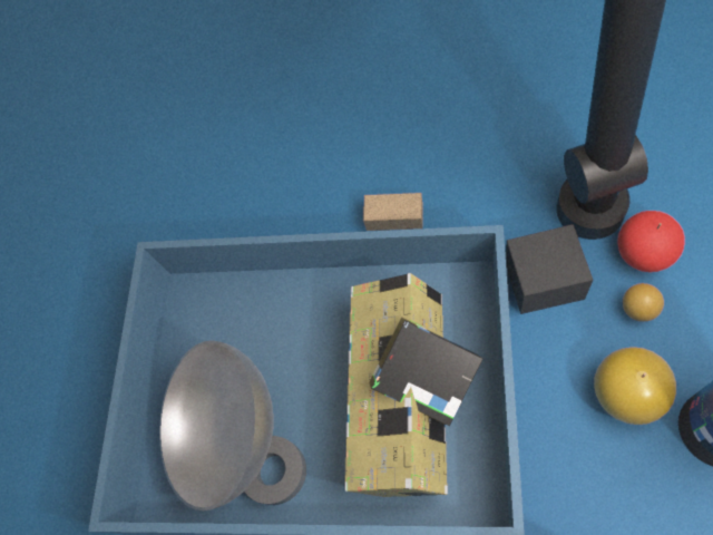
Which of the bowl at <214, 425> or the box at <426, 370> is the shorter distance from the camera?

box

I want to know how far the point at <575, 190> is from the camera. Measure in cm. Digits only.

69.4

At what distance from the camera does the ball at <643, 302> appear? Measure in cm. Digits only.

67.6

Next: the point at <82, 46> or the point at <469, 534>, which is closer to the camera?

point at <469, 534>

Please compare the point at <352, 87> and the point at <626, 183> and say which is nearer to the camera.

point at <626, 183>

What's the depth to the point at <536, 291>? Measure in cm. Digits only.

67.8

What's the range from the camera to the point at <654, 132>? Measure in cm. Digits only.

79.3

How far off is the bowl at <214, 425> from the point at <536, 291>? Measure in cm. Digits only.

36.6

